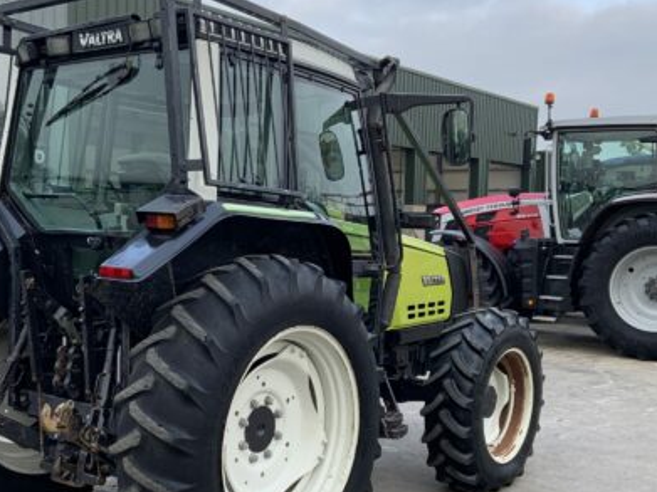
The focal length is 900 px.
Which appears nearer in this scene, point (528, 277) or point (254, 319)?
point (254, 319)

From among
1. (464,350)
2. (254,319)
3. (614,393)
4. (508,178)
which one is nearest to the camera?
(254,319)

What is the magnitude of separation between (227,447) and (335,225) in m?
1.17

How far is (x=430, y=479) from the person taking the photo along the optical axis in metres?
5.35

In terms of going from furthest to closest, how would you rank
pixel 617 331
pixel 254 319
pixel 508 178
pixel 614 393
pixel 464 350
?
pixel 508 178 > pixel 617 331 > pixel 614 393 > pixel 464 350 > pixel 254 319

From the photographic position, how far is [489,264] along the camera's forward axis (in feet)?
36.8

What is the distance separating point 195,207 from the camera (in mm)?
3344

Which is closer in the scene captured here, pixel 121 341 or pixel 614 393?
pixel 121 341

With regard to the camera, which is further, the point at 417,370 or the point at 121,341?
the point at 417,370

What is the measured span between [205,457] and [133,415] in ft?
0.96

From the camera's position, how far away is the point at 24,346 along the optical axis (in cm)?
387

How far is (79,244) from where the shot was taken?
3.84m

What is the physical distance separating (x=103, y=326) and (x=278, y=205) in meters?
0.93

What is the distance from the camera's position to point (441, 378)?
4.81 metres

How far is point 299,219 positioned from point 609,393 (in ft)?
18.1

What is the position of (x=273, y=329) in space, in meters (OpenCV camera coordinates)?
(-0.21, 0.32, 3.36)

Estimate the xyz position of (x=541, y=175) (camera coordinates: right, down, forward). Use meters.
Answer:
(2.88, -0.95, 12.34)

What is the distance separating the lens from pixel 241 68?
386 cm

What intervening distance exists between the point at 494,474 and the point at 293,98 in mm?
2378

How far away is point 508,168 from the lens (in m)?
36.9

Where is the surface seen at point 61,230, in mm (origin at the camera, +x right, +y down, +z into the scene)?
(-1175, -67, 3900)

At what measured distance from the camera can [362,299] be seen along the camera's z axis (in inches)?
182

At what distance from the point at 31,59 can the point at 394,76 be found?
1957 mm
